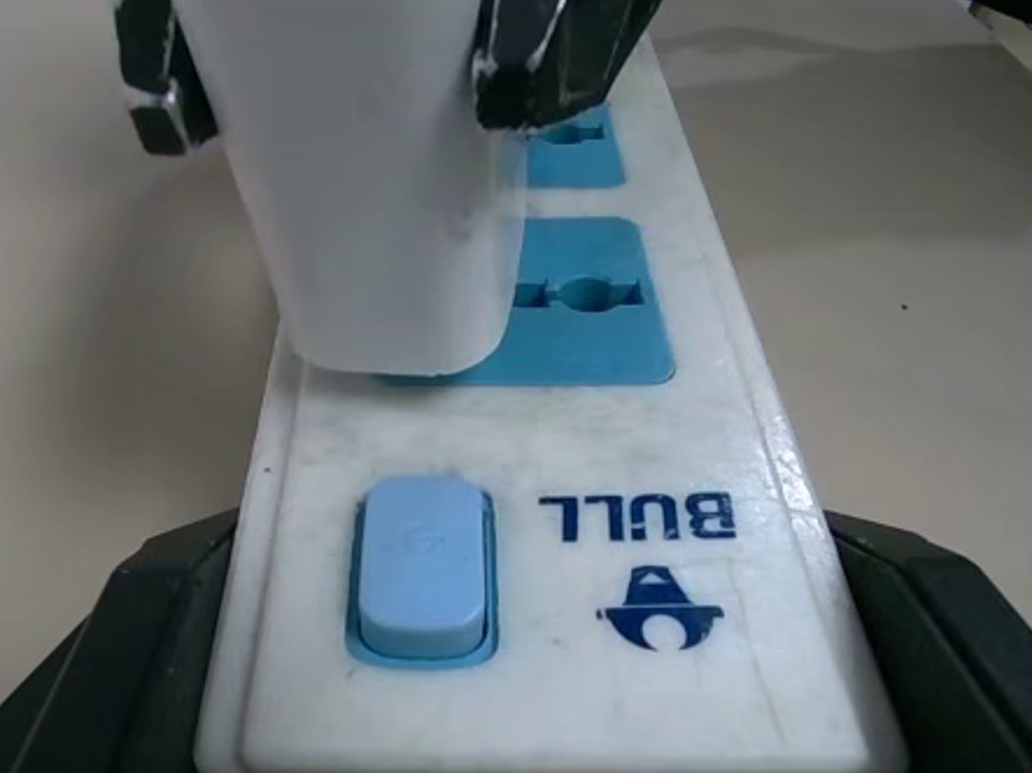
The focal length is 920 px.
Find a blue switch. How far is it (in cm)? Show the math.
Location: (422, 545)
Edge pixels: (355, 572), (492, 572)
Size in the image = 492 − 355 = 137 px
Physical size ≈ 1.2 cm
Distance from the camera = focal length × physical size ÷ size in the image = 920 × 1.2 ÷ 137 = 8.1 cm
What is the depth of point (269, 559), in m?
0.09
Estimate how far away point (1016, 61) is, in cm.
24.5
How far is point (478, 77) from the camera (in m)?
0.06
